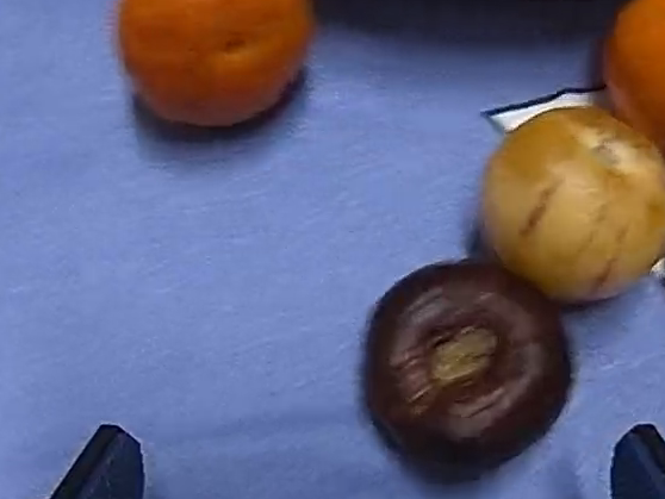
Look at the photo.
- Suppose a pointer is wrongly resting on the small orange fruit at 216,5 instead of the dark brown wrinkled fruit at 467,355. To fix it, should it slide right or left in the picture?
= right
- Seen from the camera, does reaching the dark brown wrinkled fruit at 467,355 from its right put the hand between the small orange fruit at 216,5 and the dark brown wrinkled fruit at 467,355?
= no
